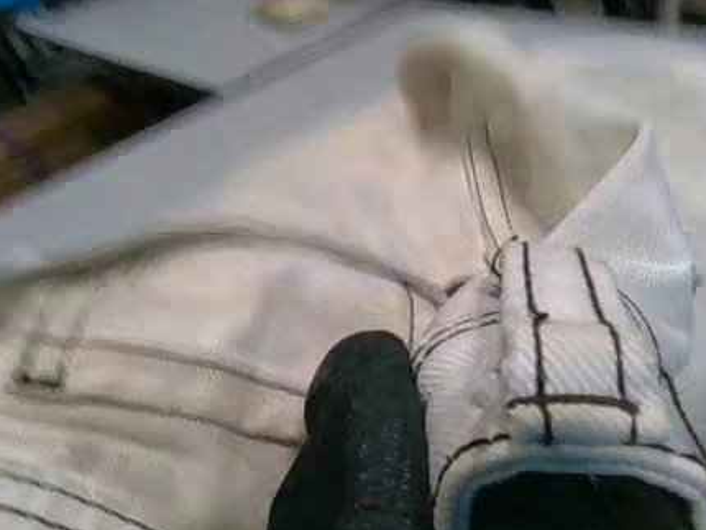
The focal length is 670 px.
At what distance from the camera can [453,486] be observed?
2.38 inches

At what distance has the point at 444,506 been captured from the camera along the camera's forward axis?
0.198 ft

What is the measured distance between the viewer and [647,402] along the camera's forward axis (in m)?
0.06

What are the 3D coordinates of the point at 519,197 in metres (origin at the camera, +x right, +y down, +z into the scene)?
(0.033, -0.013, 0.133)

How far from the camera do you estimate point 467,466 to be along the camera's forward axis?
0.198ft

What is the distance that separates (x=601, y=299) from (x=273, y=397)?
57 mm

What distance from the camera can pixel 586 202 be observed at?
4.63 inches

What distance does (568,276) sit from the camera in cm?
7.2

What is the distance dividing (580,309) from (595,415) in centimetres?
1.3

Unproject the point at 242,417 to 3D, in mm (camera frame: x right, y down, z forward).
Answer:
(-18, 24, 105)

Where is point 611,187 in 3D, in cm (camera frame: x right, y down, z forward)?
(4.5, -1.3, 11.7)

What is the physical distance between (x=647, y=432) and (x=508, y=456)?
0.01 metres

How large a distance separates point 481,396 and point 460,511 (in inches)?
0.45

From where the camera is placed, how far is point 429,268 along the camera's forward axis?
0.12 metres

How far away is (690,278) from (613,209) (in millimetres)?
17

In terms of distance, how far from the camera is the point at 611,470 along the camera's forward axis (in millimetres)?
57

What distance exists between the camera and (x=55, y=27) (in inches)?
36.95

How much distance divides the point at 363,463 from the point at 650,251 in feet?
0.24
